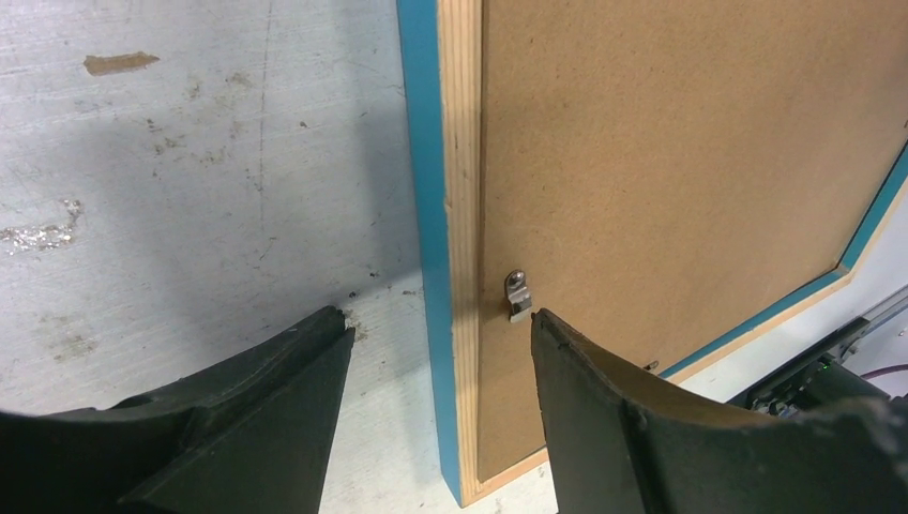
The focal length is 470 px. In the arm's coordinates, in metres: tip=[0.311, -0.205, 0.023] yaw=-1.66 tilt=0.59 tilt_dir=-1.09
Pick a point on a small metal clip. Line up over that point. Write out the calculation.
Small metal clip: at (515, 283)
Where the gripper would land: (433, 312)
Gap right in the image ~ 0.028 m
Gap up in the image ~ 0.005 m
Image right, in the arm's axes = (cos(yaw), sin(yaw)) = (cos(-1.66), sin(-1.66)) = (-0.089, -0.996)
Image up, in the arm's axes = (-sin(yaw), cos(yaw)) = (0.996, -0.089)
Move = gap right * image right + gap up * image up = 0.028 * (-0.089, -0.996) + 0.005 * (0.996, -0.089) = (0.002, -0.028) m
New position = tip + move = (0.311, -0.205) + (0.002, -0.028) = (0.313, -0.233) m
Distance to move = sqrt(0.002**2 + (-0.028)**2) = 0.028 m
Lined up before moving (within 0.02 m)? 0.028 >= 0.02, so no
